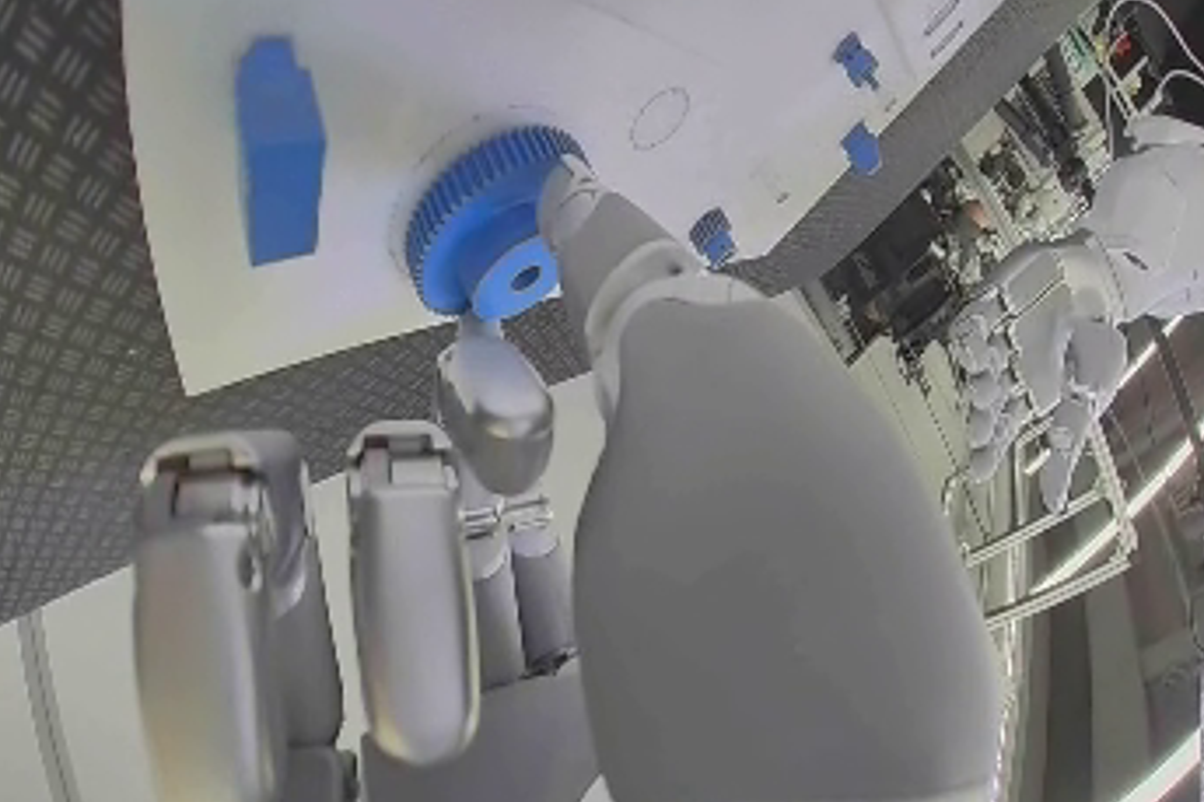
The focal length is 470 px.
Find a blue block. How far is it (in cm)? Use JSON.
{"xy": [281, 145], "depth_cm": 5.6}
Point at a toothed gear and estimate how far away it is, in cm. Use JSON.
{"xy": [491, 215], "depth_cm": 11.9}
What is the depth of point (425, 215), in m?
0.116
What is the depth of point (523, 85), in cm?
10.8
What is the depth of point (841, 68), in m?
0.190
